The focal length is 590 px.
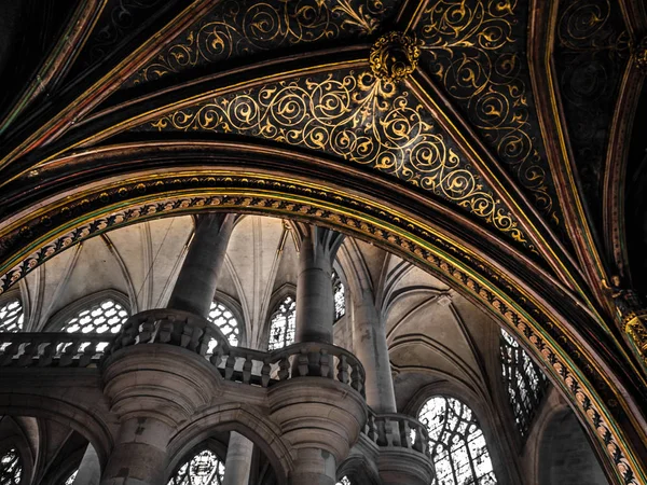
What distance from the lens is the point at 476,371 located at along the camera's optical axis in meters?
14.0

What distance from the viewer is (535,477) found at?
11023 millimetres

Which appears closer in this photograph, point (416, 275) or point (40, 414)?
point (40, 414)

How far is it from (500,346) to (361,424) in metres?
7.04

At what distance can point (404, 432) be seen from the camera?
9.38 meters

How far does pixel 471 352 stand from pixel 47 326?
413 inches

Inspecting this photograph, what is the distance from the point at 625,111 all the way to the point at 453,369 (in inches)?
341

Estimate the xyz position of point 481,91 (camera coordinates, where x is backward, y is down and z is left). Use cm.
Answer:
(-761, -196, -204)

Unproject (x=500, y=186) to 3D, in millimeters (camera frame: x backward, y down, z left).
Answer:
(-7570, -714, -2279)

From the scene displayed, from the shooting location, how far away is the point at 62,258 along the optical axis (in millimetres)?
15641

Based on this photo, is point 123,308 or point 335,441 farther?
point 123,308

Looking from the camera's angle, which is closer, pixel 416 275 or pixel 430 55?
pixel 430 55

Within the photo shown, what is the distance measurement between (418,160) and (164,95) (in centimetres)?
332

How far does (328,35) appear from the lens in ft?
23.9

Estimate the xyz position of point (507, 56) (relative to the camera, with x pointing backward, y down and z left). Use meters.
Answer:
(-7.39, -2.33, -2.31)

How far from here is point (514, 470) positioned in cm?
1169

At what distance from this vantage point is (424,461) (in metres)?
9.09

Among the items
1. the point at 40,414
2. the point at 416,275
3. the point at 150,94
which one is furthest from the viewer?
the point at 416,275

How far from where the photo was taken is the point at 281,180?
7.39 metres

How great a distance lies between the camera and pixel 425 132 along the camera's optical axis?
25.4 ft

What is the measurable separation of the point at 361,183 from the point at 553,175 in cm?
243

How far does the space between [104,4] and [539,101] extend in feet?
17.0

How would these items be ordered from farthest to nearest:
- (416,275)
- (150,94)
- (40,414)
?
(416,275)
(40,414)
(150,94)
